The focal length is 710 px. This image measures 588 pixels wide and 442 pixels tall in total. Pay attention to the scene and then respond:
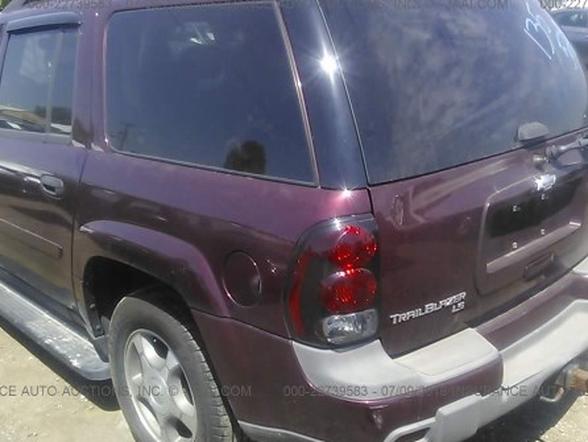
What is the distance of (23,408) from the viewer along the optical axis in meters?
3.53

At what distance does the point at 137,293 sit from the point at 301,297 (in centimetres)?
94

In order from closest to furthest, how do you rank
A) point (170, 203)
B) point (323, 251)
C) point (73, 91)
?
point (323, 251) → point (170, 203) → point (73, 91)

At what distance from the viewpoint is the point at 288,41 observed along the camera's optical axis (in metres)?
2.28

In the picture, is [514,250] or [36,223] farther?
[36,223]

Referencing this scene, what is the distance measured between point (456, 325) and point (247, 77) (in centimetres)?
111

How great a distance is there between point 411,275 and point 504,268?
0.47m

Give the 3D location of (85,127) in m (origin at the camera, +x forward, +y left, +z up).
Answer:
(3.02, 0.89, 0.40)

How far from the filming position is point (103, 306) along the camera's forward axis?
3.17 metres

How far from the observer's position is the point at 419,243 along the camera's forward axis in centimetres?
224

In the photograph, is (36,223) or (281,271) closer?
(281,271)

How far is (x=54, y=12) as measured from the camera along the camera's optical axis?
3349 millimetres

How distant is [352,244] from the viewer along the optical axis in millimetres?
2122

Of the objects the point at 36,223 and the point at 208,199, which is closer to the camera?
the point at 208,199

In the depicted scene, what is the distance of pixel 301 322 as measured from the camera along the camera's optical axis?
217cm

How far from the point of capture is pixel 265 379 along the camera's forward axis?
7.59ft

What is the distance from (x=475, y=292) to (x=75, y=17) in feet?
6.85

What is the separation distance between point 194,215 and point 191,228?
0.15 feet

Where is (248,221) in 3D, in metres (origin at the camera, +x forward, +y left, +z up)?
(2.26, 0.15, 0.00)

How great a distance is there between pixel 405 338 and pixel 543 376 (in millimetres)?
617

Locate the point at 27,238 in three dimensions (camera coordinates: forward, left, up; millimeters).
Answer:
(3448, 1313, -84)

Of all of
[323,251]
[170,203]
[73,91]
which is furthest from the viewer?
[73,91]

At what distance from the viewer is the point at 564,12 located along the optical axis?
1816cm
